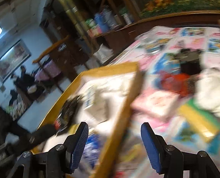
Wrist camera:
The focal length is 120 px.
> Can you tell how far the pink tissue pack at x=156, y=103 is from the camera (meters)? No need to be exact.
0.20 m
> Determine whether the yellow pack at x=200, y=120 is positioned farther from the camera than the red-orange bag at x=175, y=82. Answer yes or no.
No
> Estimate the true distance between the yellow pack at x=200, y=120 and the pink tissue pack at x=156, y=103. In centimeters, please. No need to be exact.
9 cm
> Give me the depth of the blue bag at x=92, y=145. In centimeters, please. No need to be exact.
18 cm
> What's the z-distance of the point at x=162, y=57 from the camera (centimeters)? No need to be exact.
35 cm
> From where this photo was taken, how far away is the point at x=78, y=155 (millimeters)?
75 mm
